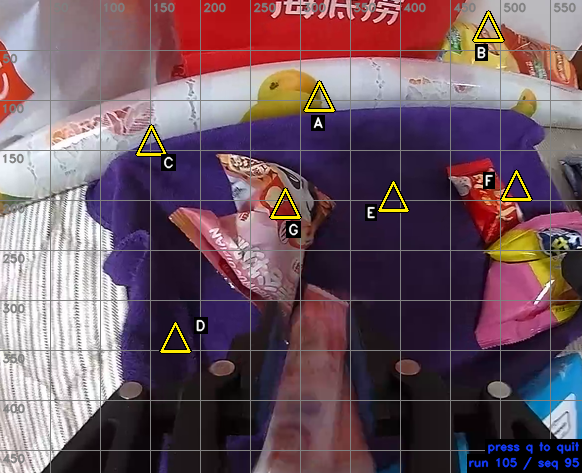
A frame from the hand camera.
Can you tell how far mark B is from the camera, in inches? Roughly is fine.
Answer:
12 inches or so.
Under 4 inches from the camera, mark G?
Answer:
No.
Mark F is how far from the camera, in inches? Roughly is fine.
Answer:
8 inches or so.
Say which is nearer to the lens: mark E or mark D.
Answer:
It looks like mark D is nearer.
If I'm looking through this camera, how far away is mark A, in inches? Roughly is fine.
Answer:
Roughly 7 inches from the viewpoint.
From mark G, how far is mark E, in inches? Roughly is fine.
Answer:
I'd say 4 inches.
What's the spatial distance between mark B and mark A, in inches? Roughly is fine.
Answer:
About 14 inches.
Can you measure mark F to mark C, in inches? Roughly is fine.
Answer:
That's roughly 11 inches.
